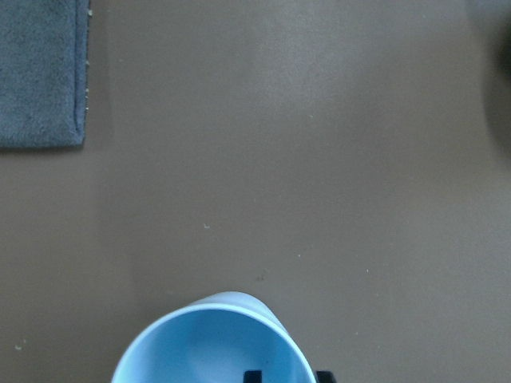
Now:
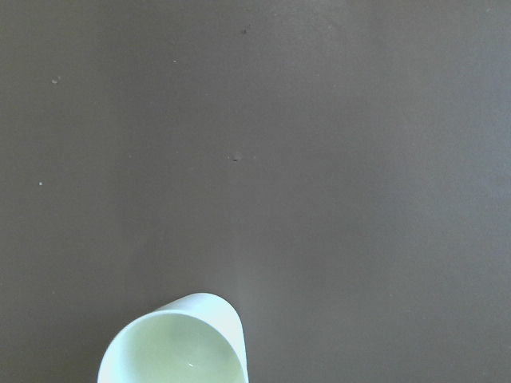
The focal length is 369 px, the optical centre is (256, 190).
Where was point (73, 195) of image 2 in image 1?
out of view
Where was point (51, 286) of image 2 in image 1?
out of view
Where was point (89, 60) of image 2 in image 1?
[63, 318]
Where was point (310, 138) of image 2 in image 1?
out of view
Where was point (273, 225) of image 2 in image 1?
out of view
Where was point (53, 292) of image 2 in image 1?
out of view
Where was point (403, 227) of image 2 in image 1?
out of view
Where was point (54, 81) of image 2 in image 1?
[19, 347]
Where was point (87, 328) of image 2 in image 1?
out of view
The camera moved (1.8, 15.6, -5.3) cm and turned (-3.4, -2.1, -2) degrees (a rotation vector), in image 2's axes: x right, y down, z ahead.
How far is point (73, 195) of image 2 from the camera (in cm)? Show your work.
Same point in image 1: out of view, so can't triangulate
Depth ≈ 27.4 cm
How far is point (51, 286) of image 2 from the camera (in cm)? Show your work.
Same point in image 1: out of view, so can't triangulate
Depth ≈ 27.3 cm
